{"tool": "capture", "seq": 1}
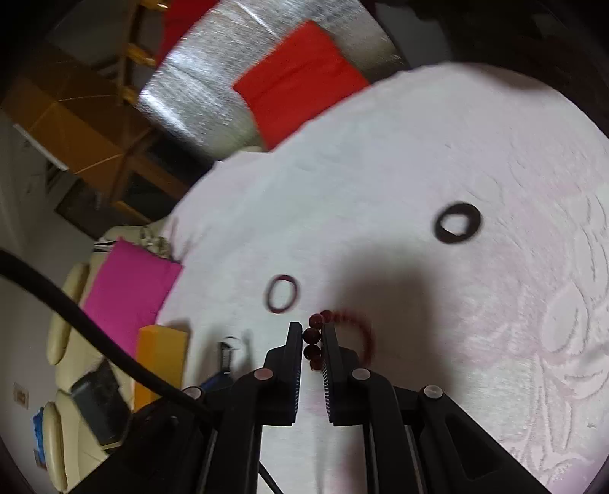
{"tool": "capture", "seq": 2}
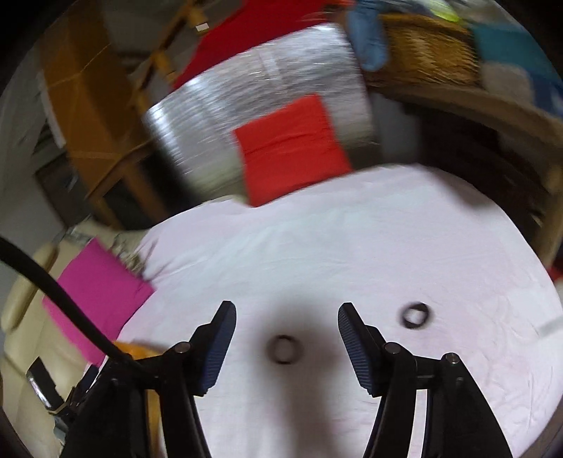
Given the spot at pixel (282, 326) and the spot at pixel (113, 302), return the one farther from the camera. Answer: The spot at pixel (113, 302)
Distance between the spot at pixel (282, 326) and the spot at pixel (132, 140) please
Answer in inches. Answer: 43.4 in
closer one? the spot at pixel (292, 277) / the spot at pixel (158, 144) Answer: The spot at pixel (292, 277)
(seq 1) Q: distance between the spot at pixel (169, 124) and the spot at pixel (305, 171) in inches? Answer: 36.2 in
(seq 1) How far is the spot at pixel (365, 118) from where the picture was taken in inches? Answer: 14.7 in
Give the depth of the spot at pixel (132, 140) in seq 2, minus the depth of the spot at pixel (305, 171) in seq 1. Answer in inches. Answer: 15.0 in
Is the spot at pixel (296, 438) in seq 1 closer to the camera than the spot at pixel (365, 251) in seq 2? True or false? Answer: True
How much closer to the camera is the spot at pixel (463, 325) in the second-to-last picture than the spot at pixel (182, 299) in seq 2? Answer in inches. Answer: 14.0 in
